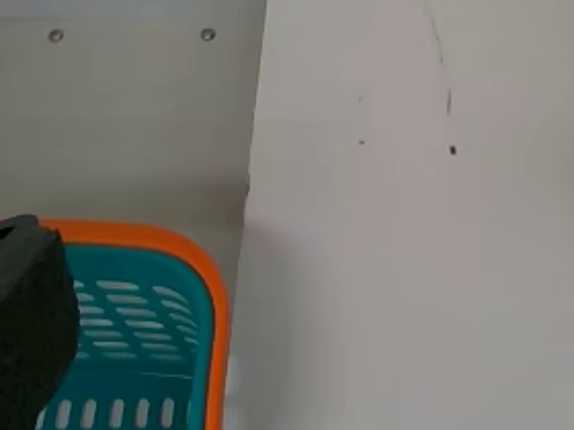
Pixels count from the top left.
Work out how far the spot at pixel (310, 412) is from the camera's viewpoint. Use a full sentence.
The spot at pixel (310, 412) sits 44.0 centimetres from the camera.
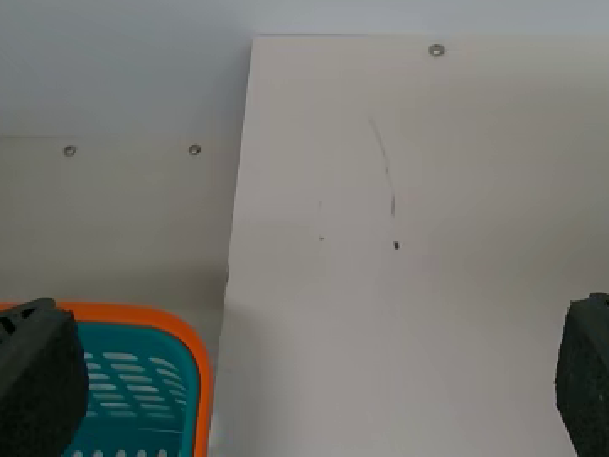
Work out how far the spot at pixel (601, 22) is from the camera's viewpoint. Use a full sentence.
The spot at pixel (601, 22) sits 58.2 centimetres from the camera.
